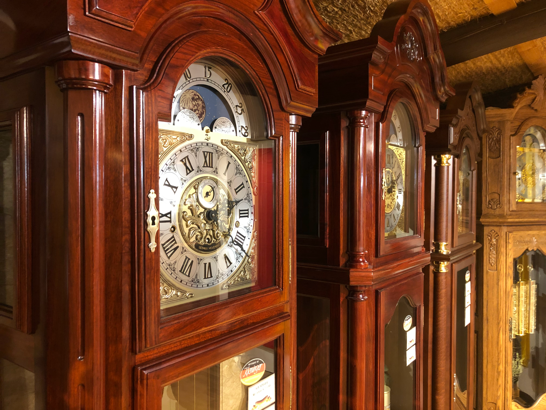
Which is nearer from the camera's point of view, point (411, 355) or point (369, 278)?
point (369, 278)

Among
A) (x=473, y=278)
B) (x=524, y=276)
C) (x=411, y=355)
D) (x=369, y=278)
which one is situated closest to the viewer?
(x=369, y=278)

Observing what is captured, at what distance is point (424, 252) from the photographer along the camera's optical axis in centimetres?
163

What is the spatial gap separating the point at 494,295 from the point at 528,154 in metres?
0.97

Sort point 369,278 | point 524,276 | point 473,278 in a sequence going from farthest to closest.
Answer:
point 524,276, point 473,278, point 369,278

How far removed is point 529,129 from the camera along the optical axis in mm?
2824

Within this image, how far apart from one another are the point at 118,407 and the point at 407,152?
1287mm

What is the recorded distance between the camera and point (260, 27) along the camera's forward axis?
810 millimetres

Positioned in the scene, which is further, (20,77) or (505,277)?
(505,277)

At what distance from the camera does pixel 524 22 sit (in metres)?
2.23

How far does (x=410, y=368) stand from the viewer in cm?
162

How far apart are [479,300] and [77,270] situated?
2914mm

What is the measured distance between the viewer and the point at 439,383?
200 cm

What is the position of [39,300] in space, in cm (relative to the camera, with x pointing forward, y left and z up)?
(62, 34, -14)

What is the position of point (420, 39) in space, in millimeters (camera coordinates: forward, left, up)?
(1502, -523, 588)

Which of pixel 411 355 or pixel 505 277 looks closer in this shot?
pixel 411 355

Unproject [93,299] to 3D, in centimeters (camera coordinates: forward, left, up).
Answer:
(58, 25, -13)

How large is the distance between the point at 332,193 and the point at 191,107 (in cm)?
69

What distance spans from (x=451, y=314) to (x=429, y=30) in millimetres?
1332

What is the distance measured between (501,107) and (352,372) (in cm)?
260

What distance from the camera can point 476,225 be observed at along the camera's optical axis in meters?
2.83

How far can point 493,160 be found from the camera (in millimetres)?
2770

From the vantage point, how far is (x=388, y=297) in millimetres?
1396
